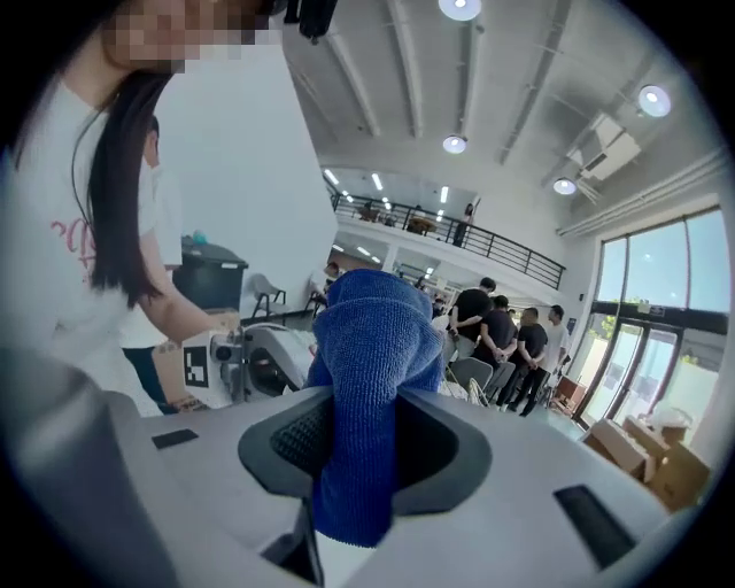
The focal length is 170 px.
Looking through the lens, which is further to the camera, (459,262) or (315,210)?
(459,262)

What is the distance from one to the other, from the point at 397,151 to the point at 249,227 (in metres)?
5.75

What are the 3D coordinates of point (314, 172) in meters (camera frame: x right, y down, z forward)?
(-0.828, -1.953, 2.268)

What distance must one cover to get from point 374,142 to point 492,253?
17.814ft

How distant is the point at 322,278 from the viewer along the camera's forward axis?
326.8 centimetres

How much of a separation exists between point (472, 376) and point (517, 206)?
559.5 centimetres

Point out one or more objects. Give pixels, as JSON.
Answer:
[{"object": "cloth", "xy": [373, 380]}]

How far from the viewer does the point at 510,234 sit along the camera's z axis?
13.672ft

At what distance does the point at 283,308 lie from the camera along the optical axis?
85.58 inches

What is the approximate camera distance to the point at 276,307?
83.05 inches

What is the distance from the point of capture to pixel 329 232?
326.4cm

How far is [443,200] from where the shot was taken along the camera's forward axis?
5.55 meters

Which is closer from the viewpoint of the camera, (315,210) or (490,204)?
(315,210)

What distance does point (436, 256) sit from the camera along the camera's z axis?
4.51 meters

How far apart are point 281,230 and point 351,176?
6.39 metres

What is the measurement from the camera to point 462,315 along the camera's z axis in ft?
6.62

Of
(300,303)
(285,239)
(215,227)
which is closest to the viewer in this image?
(215,227)

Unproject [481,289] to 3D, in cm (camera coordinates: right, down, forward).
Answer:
(152.2, -11.5, 205.7)
